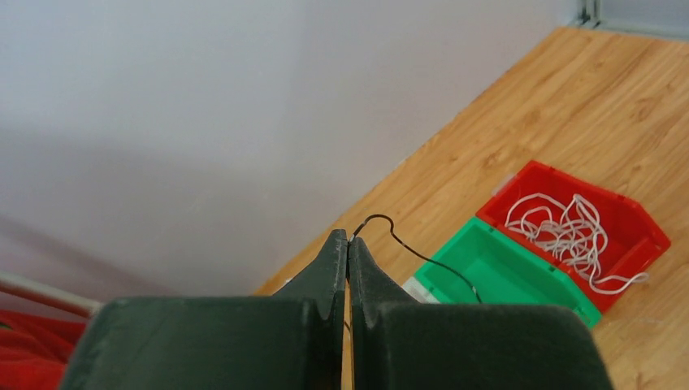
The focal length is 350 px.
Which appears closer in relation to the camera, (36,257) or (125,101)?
(125,101)

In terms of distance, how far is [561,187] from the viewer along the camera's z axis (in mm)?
472

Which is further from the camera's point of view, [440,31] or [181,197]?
[440,31]

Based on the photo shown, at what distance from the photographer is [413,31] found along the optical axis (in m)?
0.606

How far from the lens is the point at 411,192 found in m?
0.680

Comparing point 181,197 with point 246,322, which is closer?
point 246,322

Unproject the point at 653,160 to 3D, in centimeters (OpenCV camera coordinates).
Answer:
(43.4, -5.5, 49.7)

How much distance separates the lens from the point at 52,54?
1.312ft

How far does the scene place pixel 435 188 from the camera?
2.147 ft

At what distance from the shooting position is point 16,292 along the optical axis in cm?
40.9

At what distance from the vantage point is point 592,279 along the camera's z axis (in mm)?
413

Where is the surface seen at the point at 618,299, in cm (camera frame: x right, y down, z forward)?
(32.5, 12.2, 42.0)

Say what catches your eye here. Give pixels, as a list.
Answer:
- thin black cable (422, 257)

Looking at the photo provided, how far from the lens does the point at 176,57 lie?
1.508ft

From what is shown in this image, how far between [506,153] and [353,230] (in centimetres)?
31.6

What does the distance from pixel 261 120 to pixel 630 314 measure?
0.556m

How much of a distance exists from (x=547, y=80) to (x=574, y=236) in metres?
0.374

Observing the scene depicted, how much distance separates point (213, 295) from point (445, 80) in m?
0.617
